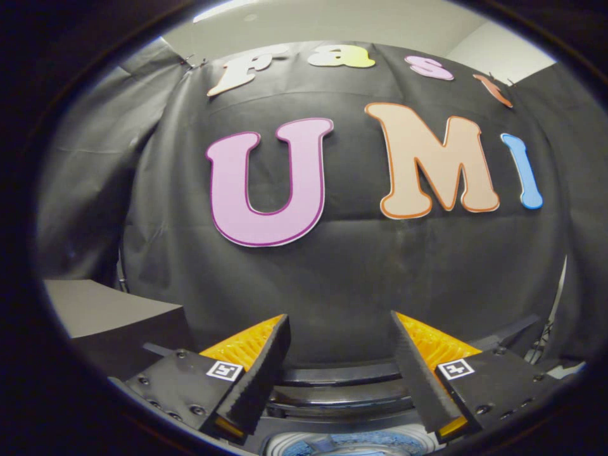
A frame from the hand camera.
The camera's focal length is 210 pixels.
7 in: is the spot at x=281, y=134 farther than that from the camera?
Yes.
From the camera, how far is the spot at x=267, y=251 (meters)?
0.39 m.
